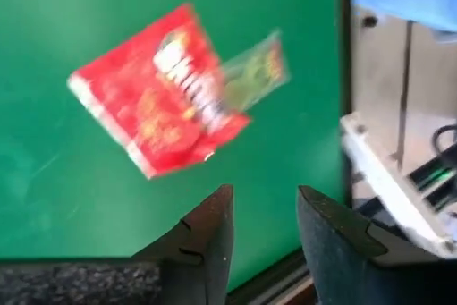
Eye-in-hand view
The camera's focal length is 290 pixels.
**What does the red packet at (147, 88) measure across?**
Around 7.3 cm

**What's the depth to the red packet at (147, 88)?**
Around 15.5 cm

